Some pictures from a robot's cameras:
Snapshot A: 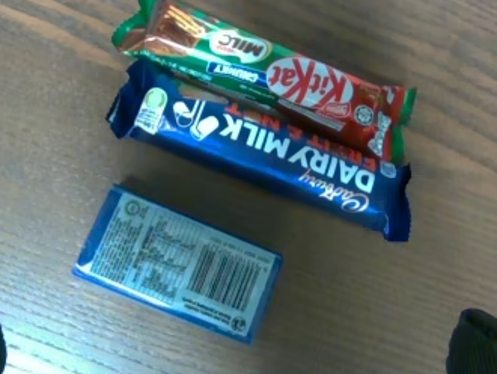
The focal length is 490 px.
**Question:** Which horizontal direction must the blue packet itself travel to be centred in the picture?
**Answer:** right

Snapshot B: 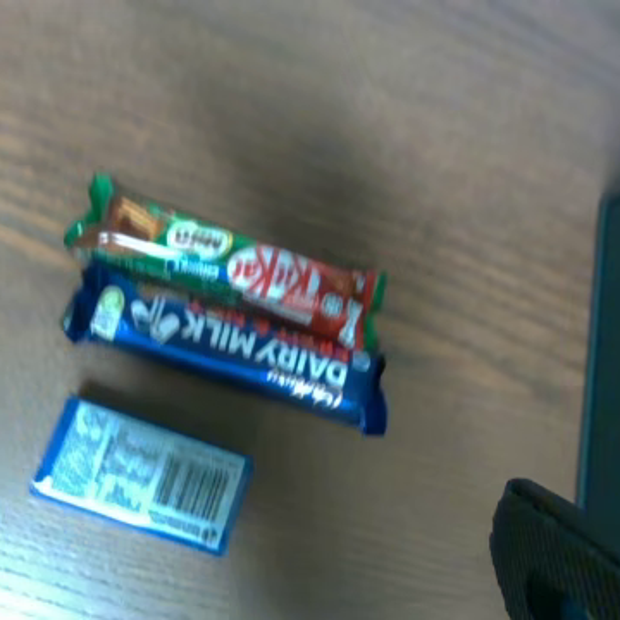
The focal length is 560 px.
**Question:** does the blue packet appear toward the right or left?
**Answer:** left

